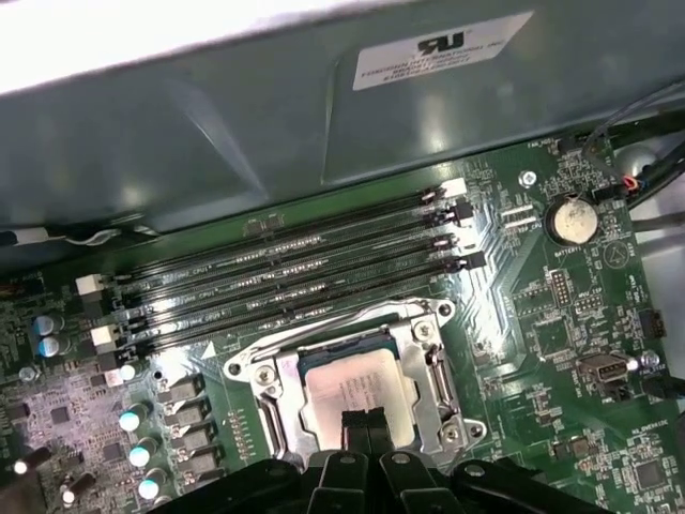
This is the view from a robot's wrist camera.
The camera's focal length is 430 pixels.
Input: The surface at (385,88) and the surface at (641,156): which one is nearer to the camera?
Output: The surface at (385,88)
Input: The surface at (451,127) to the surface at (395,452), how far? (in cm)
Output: 9.8 centimeters
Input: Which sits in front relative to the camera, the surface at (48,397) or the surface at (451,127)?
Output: The surface at (451,127)
